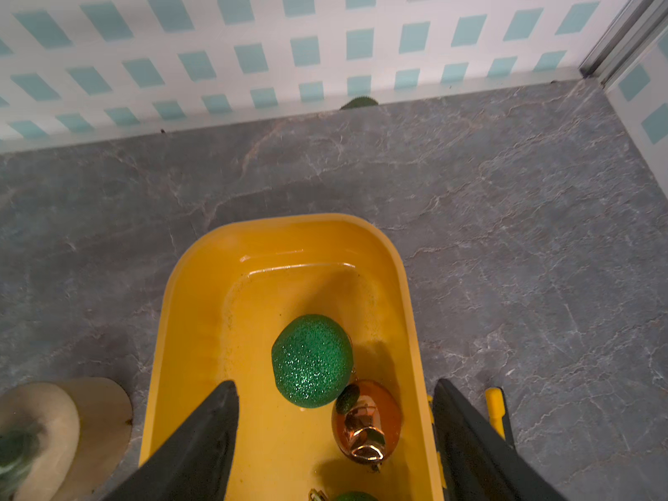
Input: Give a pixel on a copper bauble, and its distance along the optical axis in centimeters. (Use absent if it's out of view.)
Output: (366, 423), 18.3 centimetres
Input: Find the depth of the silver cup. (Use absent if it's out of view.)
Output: absent
